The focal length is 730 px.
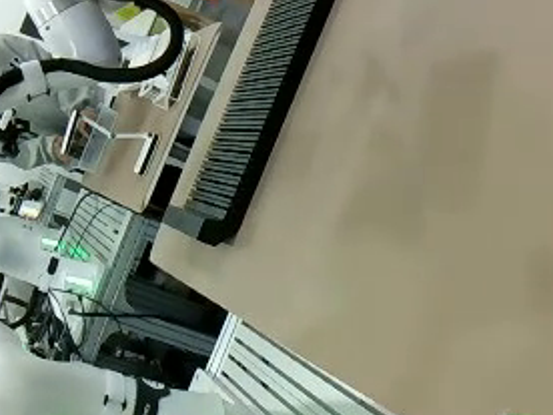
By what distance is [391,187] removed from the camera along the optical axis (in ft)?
2.182

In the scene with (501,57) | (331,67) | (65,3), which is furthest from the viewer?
(65,3)

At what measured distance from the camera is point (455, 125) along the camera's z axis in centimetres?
61.5

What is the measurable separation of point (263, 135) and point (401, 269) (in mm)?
377

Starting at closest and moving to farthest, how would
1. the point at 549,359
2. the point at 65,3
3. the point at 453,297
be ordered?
1. the point at 549,359
2. the point at 453,297
3. the point at 65,3

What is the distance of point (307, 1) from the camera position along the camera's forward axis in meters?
0.966

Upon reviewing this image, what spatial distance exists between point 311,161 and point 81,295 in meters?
1.415

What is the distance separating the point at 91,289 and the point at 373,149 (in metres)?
1.517

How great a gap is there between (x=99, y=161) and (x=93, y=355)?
2.986ft

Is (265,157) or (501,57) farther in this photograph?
(265,157)

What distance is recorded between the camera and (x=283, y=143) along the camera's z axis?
0.914 m

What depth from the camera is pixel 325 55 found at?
2.977 feet

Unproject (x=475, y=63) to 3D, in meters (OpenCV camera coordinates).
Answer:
(0.178, -0.130, 0.621)

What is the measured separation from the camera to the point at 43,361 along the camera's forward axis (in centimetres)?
96.0

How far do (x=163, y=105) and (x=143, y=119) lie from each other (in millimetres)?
179

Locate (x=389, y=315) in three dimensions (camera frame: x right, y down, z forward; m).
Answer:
(0.095, 0.090, 0.596)

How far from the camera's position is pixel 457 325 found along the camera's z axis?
51.8cm

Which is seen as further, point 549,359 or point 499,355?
point 499,355

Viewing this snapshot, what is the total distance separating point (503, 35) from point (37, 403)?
0.749 m

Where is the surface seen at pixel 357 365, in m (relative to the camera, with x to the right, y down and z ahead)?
(0.070, 0.135, 0.604)

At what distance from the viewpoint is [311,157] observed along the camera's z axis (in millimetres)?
834

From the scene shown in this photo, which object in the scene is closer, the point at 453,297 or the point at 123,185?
the point at 453,297

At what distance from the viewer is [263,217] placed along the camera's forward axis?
0.878m
